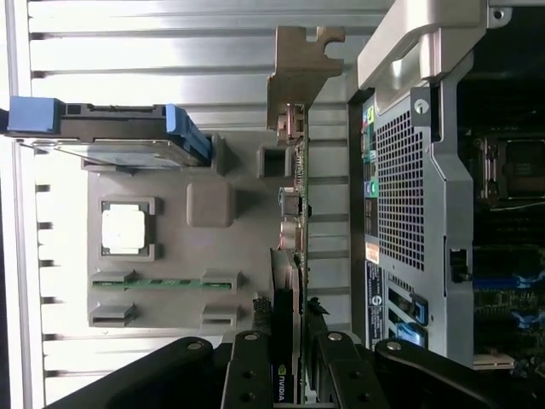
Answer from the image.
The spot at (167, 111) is 159 mm above the table.
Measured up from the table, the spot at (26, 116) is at 159 mm.
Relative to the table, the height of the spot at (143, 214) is 19 mm.
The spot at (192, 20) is 0 mm above the table.
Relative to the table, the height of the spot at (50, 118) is 158 mm.
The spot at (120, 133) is 152 mm above the table.
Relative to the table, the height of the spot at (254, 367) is 261 mm.
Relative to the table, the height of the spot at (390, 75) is 72 mm.
